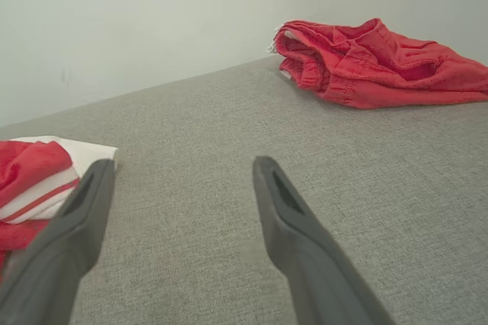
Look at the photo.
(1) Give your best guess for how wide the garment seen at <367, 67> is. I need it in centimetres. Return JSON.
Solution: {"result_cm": 6.0}
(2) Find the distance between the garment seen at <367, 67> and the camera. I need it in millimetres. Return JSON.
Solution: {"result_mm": 286}
